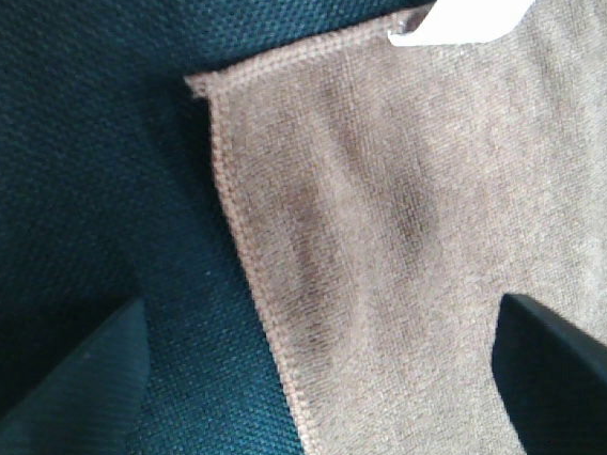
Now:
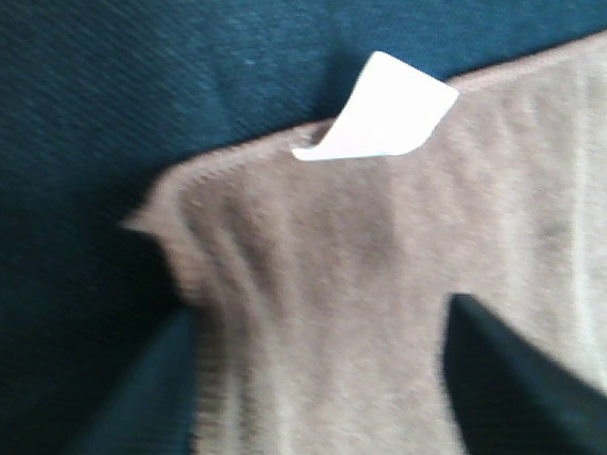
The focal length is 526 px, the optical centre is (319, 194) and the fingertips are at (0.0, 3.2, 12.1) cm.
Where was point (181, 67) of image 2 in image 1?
out of view
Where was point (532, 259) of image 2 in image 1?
out of view
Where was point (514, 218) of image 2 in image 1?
[600, 111]
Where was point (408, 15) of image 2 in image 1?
out of view
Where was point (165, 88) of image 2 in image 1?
out of view
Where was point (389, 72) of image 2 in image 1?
out of view
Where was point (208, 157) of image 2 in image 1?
[309, 43]
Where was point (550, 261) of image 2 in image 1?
out of view
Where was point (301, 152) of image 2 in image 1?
[397, 38]
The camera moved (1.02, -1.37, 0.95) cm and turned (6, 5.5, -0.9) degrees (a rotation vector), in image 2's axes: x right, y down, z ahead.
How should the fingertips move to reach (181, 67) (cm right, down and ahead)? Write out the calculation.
Match in image 1: out of view, so can't triangulate
Depth ≈ 11.1 cm
Right of the camera = (x − centre x) × depth / focal length = (181 − 319) × 11.1 / 526 = -2.9 cm
Down from the camera = (y − centre y) × depth / focal length = (67 − 194) × 11.1 / 526 = -2.7 cm
Offset = (right, down, depth) − fingertips = (-2.9, -2.7, 11.1) − (0.0, 3.2, 12.1) = (-2.9, -5.9, -1.0) cm
Is that point where the fingertips would close? no
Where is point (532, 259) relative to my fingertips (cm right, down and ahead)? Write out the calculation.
Match in image 1: out of view, so can't triangulate
Depth ≈ 16.5 cm
Right of the camera = (x − centre x) × depth / focal length = (532 − 319) × 16.5 / 526 = 6.7 cm
Down from the camera = (y − centre y) × depth / focal length = (259 − 194) × 16.5 / 526 = 2.0 cm
Offset = (right, down, depth) − fingertips = (6.7, 2.0, 16.5) − (0.0, 3.2, 12.1) = (6.7, -1.2, 4.4) cm
Is that point where the fingertips would close? no
